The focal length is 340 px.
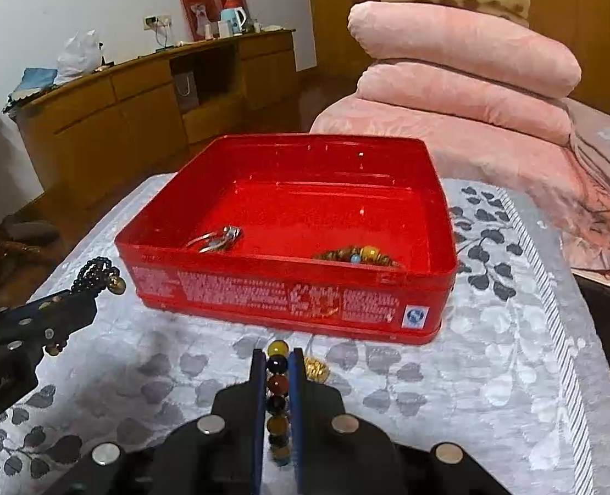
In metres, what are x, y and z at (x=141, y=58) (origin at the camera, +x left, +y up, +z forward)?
(0.803, 0.996, 1.386)

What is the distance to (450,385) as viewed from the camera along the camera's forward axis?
0.19 metres

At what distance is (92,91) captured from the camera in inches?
47.73

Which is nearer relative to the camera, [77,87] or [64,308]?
[64,308]

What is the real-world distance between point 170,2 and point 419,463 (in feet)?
8.88

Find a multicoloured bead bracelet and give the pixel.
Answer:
(277, 401)

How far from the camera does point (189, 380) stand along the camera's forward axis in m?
0.21

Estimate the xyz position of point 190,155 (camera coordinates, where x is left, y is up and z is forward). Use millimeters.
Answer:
(631, 533, 1781)

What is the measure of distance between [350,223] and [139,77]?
1630 millimetres

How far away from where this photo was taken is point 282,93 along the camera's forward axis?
256.5 cm

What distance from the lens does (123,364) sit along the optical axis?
0.714 feet

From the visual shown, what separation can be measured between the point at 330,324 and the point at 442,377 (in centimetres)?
8.6

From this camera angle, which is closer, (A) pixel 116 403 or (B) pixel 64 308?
(B) pixel 64 308

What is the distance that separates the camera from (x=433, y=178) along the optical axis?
29.2 centimetres

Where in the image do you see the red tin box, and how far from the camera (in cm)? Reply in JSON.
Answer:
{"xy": [221, 286], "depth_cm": 22.5}

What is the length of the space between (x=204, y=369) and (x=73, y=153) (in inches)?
59.28

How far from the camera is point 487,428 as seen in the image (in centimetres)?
16.5

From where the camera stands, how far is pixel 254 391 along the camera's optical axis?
8.7 cm

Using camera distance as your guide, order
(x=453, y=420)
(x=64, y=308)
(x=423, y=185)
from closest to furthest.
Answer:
(x=64, y=308)
(x=453, y=420)
(x=423, y=185)

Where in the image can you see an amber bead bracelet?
(359, 256)
